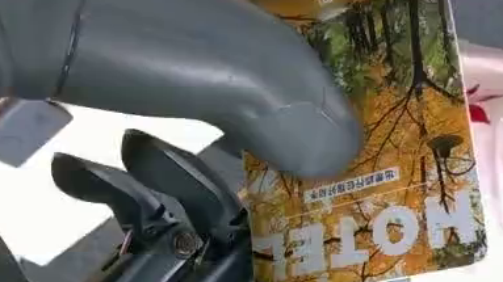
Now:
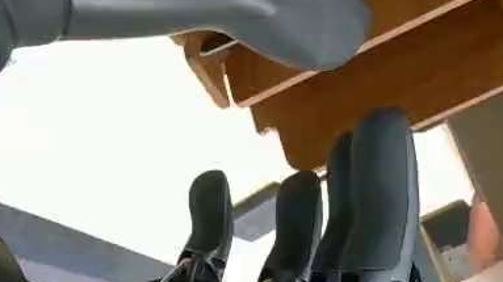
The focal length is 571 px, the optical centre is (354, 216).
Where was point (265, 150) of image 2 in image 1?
out of view
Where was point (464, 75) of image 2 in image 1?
out of view
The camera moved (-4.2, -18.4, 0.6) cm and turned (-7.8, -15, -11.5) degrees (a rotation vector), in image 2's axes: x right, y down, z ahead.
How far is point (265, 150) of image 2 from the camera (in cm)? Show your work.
Match in image 1: out of view, so can't triangulate
Depth by eye ≈ 44.1 cm
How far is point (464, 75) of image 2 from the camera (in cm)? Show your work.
Match in image 1: out of view, so can't triangulate
Depth by eye ≈ 19.6 cm
